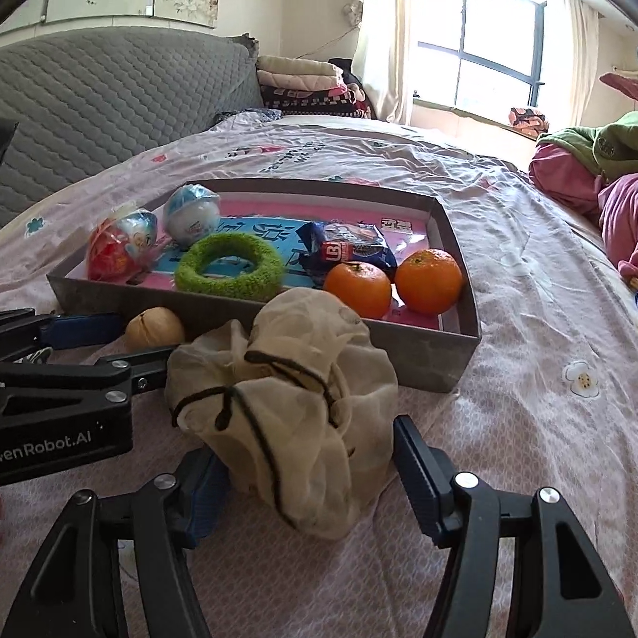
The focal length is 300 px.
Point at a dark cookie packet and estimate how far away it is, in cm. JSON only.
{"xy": [332, 242], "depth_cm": 17.9}
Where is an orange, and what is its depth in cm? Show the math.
Pixel: (362, 286)
Opposite edges: (334, 266), (389, 307)
Size in pixels = sqrt((389 - 334)^2 + (307 - 266)^2) = 69 px
Actual size ≈ 3.7 cm
Distance from the camera = focal length * actual size / size in pixels = 300 * 3.7 / 69 = 16.1 cm
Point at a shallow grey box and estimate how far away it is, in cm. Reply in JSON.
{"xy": [430, 359], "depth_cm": 13.2}
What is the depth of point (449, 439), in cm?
12.0
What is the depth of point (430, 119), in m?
1.961
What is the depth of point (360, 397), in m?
0.096
